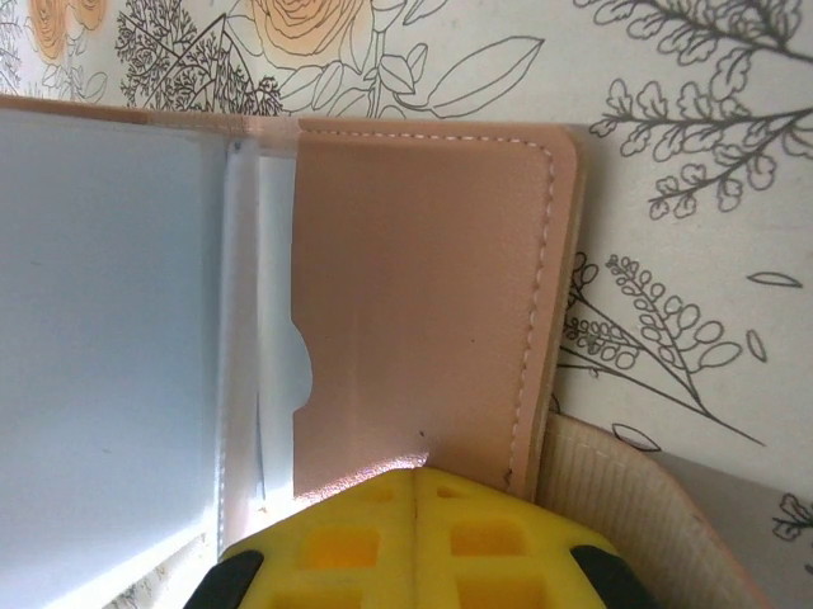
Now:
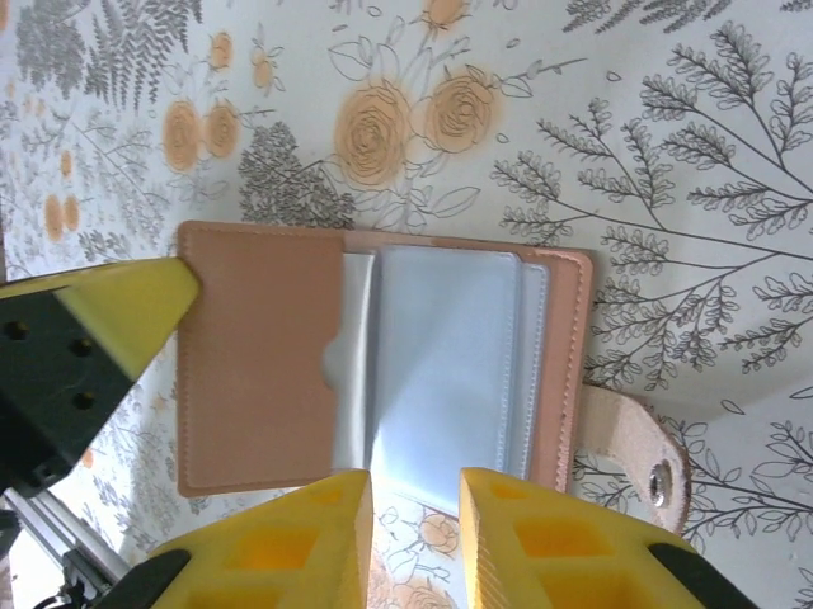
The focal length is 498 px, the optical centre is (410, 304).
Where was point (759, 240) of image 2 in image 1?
out of view
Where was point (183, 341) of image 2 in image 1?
moved
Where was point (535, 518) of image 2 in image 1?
on the gripper
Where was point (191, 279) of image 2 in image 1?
moved
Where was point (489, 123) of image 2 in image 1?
out of view
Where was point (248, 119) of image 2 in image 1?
out of view
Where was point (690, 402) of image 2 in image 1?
out of view
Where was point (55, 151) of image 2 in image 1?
out of view
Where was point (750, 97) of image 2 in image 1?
out of view
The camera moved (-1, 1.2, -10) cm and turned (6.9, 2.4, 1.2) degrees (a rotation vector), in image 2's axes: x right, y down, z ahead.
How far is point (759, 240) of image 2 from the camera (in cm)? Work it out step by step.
Match in image 1: out of view, so can't triangulate
Estimated depth ≈ 12.5 cm
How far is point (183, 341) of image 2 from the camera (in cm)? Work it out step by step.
Match in image 1: it moved, so can't triangulate
Estimated depth ≈ 17.5 cm
